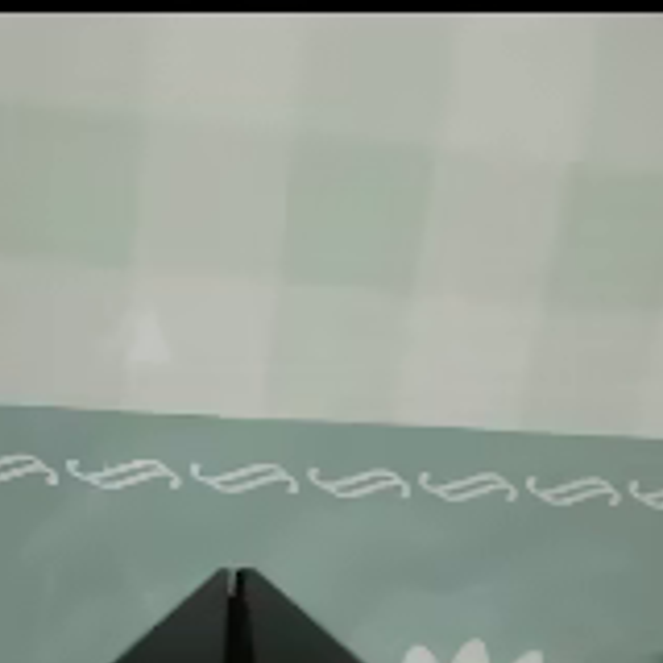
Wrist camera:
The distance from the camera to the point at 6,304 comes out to 25.7 centimeters.
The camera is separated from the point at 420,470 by 30.3 centimeters.
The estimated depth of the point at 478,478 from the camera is 30.9 centimeters.
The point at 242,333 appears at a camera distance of 27.7 centimeters.
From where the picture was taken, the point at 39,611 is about 28.1 centimeters away.
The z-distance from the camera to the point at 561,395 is 30.9 centimeters.
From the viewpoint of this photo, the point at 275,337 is 28.0 centimeters away.
